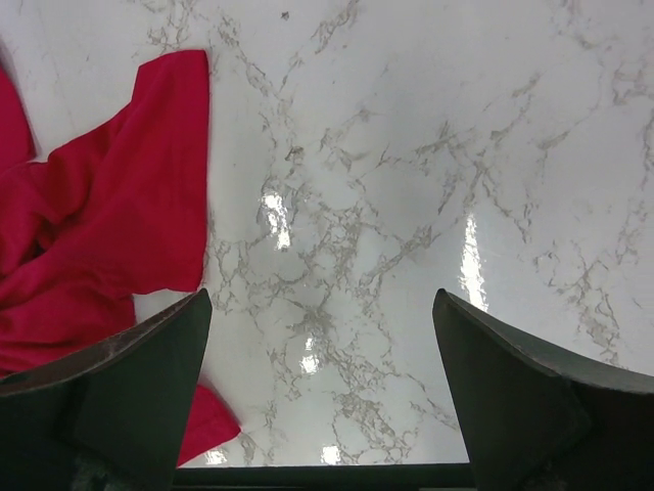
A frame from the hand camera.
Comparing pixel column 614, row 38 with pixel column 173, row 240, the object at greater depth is pixel column 173, row 240.
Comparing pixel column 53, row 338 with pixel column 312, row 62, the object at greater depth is pixel column 53, row 338.
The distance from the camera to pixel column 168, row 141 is 26.5 centimeters.
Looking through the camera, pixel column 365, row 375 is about 27.6 centimeters away.
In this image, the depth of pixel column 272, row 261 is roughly 27.4 centimeters.
